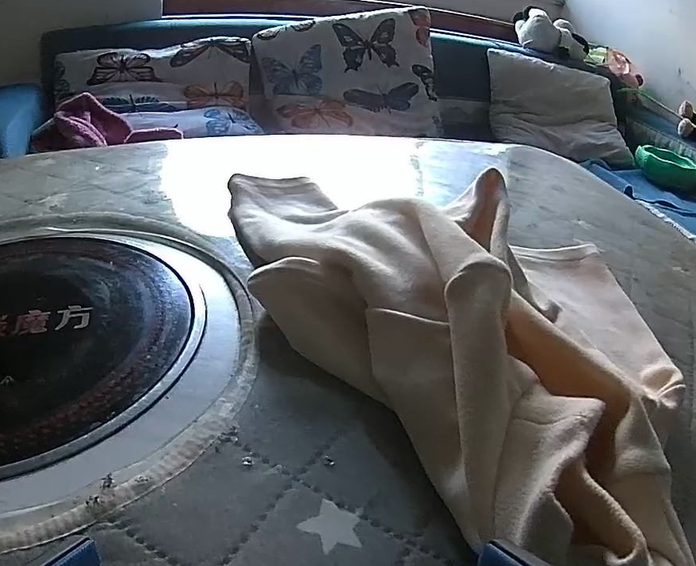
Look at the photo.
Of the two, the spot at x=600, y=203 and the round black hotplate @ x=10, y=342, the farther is the spot at x=600, y=203.
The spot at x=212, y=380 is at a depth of 0.272 m.
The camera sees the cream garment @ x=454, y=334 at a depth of 0.233 m.
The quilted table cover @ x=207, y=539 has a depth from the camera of 0.194 m.
